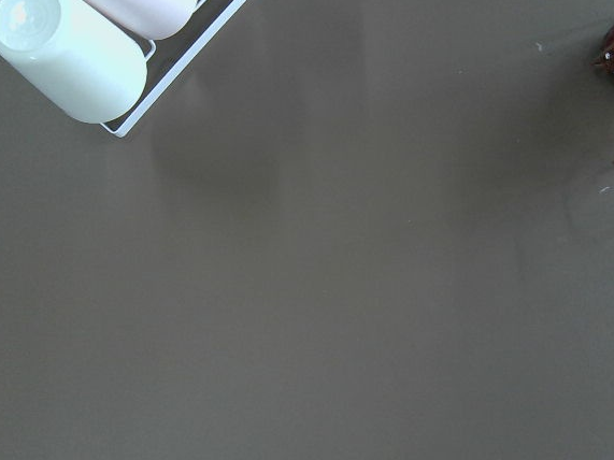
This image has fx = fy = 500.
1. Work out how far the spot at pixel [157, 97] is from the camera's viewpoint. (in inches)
Estimated at 18.1in.
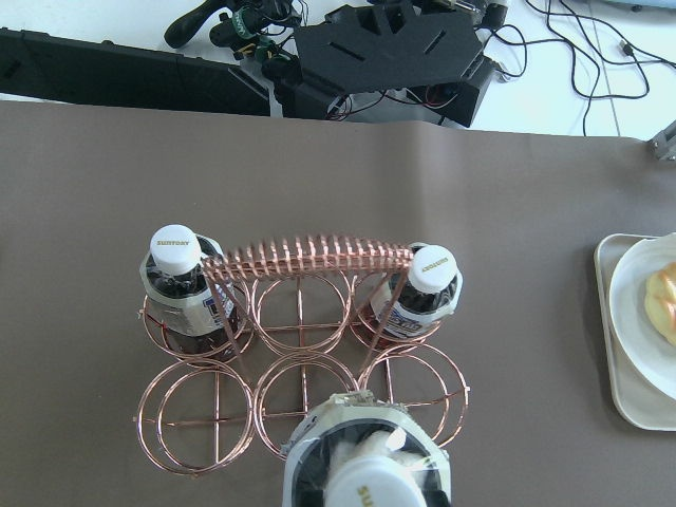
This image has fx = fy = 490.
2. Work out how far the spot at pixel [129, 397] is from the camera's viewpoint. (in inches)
Estimated at 19.3in.
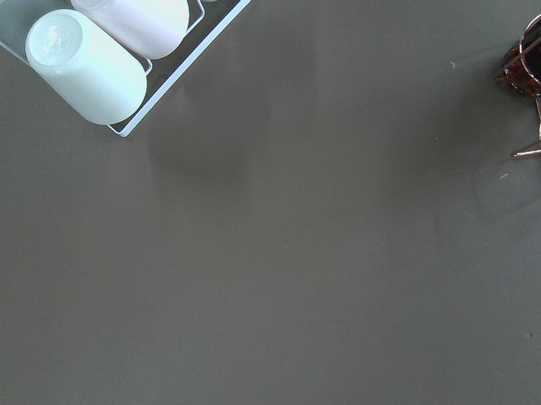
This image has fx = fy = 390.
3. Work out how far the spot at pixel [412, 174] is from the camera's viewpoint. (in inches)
Estimated at 16.9in.
